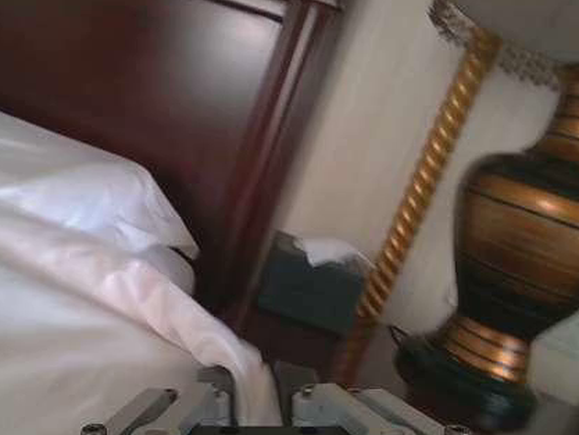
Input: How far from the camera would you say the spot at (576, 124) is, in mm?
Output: Around 625 millimetres.
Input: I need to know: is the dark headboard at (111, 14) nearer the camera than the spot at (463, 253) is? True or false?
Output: False.
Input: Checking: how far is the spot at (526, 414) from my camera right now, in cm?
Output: The depth is 63.3 centimetres.
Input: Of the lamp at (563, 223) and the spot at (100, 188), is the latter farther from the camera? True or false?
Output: True.
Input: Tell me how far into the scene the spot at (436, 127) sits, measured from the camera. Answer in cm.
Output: 86.7 centimetres, roughly.
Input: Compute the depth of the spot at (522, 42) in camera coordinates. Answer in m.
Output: Looks like 0.722 metres.
